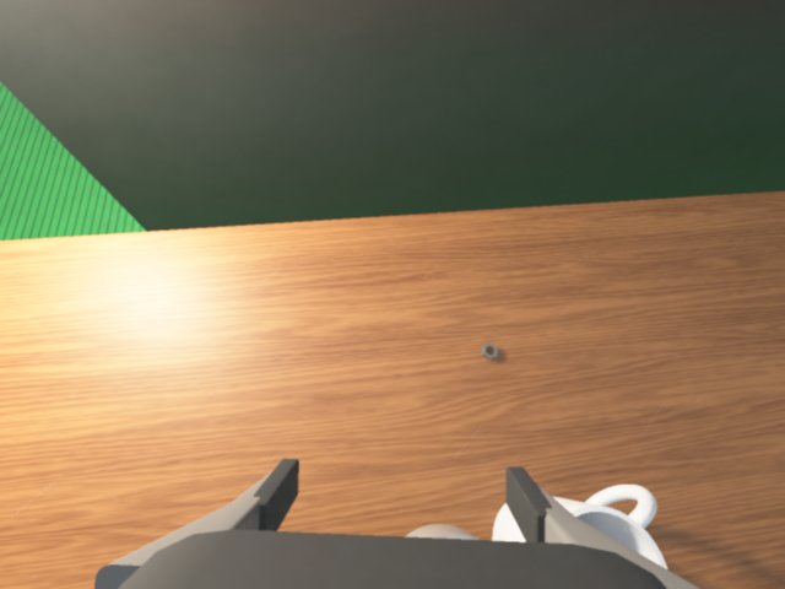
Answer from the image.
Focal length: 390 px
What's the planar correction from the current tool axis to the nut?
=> right 0.085 metres / up 0.023 metres
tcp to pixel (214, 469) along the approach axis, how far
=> 0.180 metres
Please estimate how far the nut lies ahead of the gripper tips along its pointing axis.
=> 0.234 metres
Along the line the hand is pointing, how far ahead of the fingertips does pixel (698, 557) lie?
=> 0.189 metres
